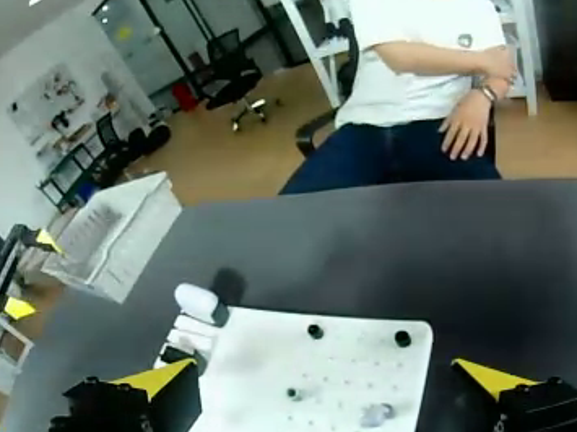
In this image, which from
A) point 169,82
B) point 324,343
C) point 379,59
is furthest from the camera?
point 169,82

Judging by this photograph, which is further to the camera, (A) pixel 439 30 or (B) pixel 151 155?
(B) pixel 151 155

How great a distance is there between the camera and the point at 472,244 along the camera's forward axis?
0.951 feet

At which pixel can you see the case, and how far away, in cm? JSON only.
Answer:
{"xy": [200, 301], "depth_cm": 35.1}

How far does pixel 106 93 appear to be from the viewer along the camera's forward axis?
165.41 inches

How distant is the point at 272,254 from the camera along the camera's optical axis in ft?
1.370

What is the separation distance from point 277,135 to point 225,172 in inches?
19.03

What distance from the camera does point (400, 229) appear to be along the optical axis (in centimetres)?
34.8

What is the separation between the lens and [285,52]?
380.9 cm

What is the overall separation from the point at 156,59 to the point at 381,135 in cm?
450.4

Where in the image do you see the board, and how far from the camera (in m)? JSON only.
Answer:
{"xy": [379, 346], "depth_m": 0.258}

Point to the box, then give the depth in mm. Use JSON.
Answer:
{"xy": [129, 234], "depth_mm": 531}

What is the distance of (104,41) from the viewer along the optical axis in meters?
4.103

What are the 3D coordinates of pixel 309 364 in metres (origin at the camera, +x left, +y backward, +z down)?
(-0.016, -0.277, 0.128)

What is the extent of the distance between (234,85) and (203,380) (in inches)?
115.06

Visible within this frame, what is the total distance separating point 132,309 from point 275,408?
0.320m

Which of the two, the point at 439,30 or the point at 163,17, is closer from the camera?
the point at 439,30

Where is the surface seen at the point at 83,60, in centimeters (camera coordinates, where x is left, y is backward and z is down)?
(293.7, -387.0, -221.6)

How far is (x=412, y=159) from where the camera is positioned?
818mm

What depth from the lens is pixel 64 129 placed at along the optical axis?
3.716 meters
